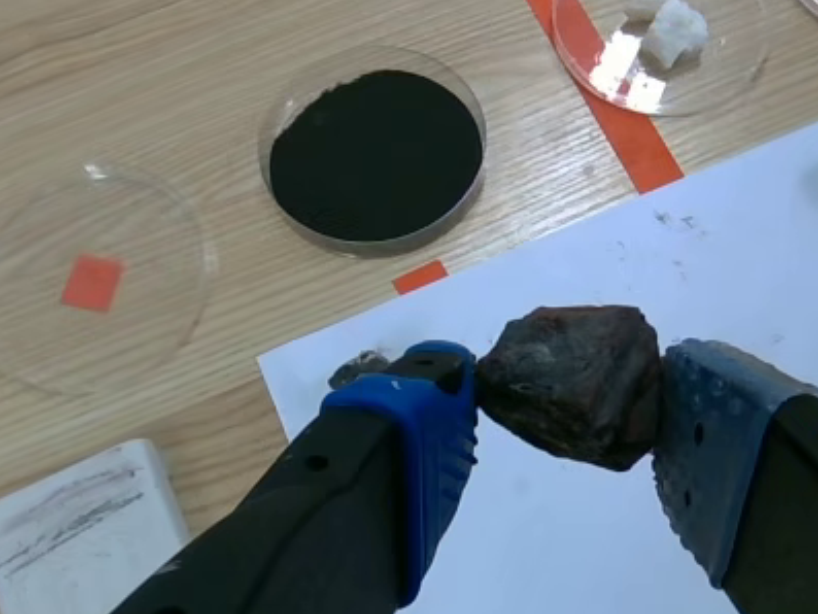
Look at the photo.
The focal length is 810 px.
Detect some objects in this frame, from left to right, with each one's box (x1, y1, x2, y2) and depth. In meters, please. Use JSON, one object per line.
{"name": "orange tape", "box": [60, 253, 124, 313], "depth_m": 0.307}
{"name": "black powder", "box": [268, 70, 482, 241], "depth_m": 0.318}
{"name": "orange tape", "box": [394, 260, 447, 295], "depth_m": 0.306}

